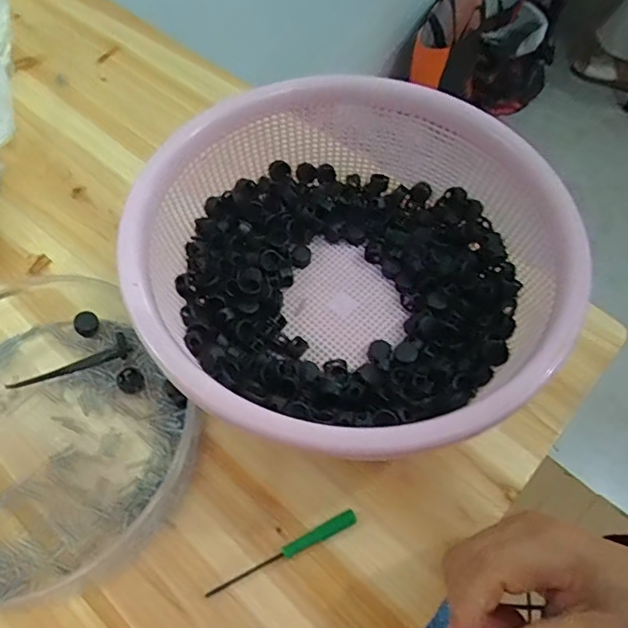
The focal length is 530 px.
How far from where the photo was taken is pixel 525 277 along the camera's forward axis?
0.36 meters

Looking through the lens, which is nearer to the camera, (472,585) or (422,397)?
(472,585)

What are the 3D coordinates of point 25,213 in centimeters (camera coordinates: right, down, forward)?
(-25.3, -8.8, 46.6)

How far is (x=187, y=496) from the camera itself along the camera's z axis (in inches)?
13.41

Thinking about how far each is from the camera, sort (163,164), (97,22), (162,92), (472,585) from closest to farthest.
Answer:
(472,585) → (163,164) → (162,92) → (97,22)

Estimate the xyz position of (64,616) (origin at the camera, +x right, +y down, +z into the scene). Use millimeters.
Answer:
(-146, 177, 310)

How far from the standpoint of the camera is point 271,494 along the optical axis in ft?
1.12

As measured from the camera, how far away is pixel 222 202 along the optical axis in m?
0.41

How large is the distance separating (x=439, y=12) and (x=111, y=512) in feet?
4.97

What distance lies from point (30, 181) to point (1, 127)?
5.2cm

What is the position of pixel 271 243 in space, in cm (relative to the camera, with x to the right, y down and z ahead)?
(-3.3, -5.4, 40.9)

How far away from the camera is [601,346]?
393 mm

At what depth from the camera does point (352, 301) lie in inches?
16.35

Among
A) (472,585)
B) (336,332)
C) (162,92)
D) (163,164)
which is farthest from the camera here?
(162,92)

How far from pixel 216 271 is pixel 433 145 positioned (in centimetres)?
19.2

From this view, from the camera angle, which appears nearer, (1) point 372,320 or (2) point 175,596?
(2) point 175,596

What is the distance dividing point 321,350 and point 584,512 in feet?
3.14

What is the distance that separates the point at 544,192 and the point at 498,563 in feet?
0.75

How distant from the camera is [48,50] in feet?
1.93

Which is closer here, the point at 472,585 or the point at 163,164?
the point at 472,585

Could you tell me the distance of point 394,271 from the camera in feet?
1.37

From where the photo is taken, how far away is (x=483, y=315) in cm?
36.8

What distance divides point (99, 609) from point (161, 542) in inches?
1.89
